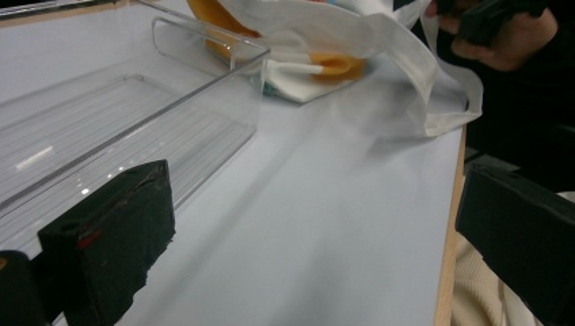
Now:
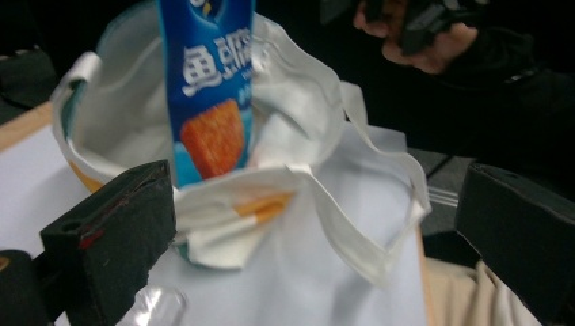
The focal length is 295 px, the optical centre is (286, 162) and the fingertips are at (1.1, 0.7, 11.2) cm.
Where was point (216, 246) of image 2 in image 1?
[285, 77]
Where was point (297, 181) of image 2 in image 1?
[367, 49]
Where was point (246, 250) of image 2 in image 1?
[308, 92]
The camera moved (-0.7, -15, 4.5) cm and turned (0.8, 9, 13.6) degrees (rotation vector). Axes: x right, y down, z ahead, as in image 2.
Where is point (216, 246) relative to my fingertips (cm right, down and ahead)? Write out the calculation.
Same point in image 1: (285, 77)
Lens distortion: small
Without the rotation = (285, 77) rotated by (-0.8, -9, -13.6) degrees = (219, 88)
Shift in y = 88 - 246 = -158 px
Pixels from centre = 88 - 162 = -74 px
Depth = (focal length * move down - pixels from centre * move ahead) / shift = (295 * (-15) - (-74) * 4.5) / (-158) = (-4425 - (-333)) / (-158) = -4092 / (-158) = 25.9 cm
Right of the camera = (x - centre x) * depth / focal length = (216 - 286) * 25.9 / 295 = -6.1 cm
Down from the camera = (y - centre y) * depth / focal length = (246 - 162) * 25.9 / 295 = 7.4 cm
From the fingertips = (right, down, depth) - fingertips = (-6.1, 7.4, 25.9) - (1.1, 0.7, 11.2) = (-7.2, 6.7, 14.7) cm
Is that point where the fingertips would close? no
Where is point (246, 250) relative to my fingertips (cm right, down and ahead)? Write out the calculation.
Same point in image 1: (308, 92)
Lens distortion: small
Without the rotation = (308, 92) rotated by (-0.8, -9, -13.6) degrees = (245, 98)
Shift in y = 98 - 250 = -152 px
Pixels from centre = 98 - 162 = -64 px
Depth = (focal length * move down - pixels from centre * move ahead) / shift = (295 * (-15) - (-64) * 4.5) / (-152) = (-4425 - (-288)) / (-152) = -4137 / (-152) = 27.2 cm
Right of the camera = (x - centre x) * depth / focal length = (246 - 286) * 27.2 / 295 = -3.7 cm
Down from the camera = (y - centre y) * depth / focal length = (250 - 162) * 27.2 / 295 = 8.1 cm
From the fingertips = (right, down, depth) - fingertips = (-3.7, 8.1, 27.2) - (1.1, 0.7, 11.2) = (-4.8, 7.4, 16.0) cm
Is that point where the fingertips would close? no
